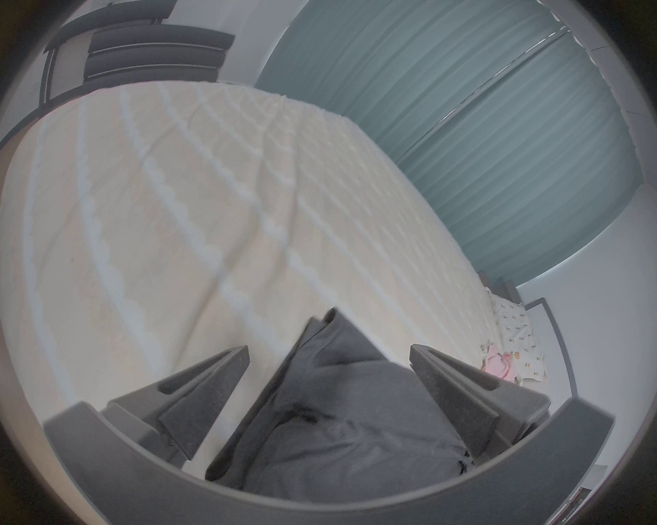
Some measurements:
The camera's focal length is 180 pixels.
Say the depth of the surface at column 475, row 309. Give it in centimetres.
61.7 cm, roughly.
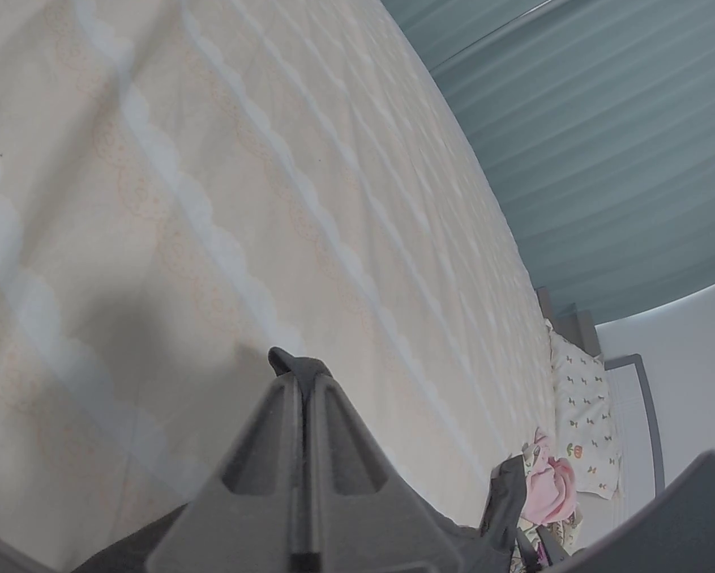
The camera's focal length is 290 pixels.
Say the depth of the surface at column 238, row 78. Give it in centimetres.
15.1 cm, roughly.
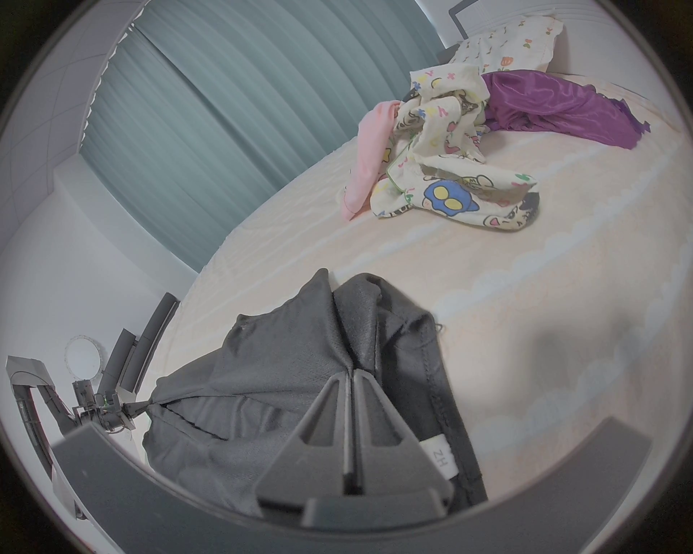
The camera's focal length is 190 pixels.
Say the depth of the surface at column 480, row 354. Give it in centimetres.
8.1 cm, roughly.
